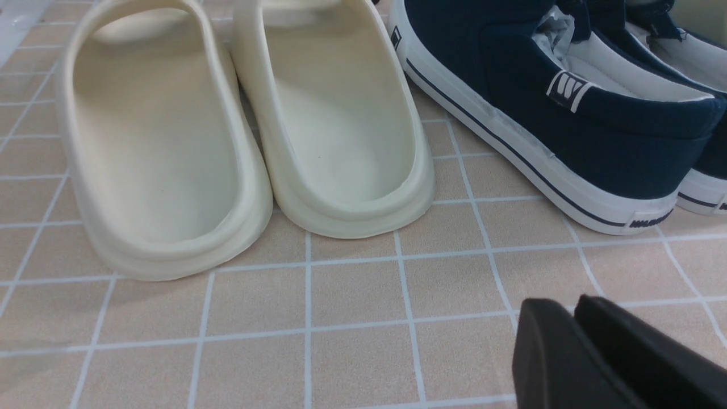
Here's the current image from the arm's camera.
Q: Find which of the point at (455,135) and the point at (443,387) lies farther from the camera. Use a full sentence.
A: Looking at the point at (455,135) and the point at (443,387), the one further back is the point at (455,135).
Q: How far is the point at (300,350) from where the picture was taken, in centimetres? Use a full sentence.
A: The estimated depth of the point at (300,350) from the camera is 27.9 cm.
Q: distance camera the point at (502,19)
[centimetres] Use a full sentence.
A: From the lens, the point at (502,19) is about 33.2 cm away.
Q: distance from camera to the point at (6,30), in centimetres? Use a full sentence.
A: Seen from the camera, the point at (6,30) lies at a depth of 50.3 cm.
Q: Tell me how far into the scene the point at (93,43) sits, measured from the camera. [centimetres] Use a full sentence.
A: Relative to the camera, the point at (93,43) sits at a depth of 37.5 cm.
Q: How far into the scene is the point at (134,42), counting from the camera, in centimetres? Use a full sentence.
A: The camera sees the point at (134,42) at a depth of 38.8 cm.
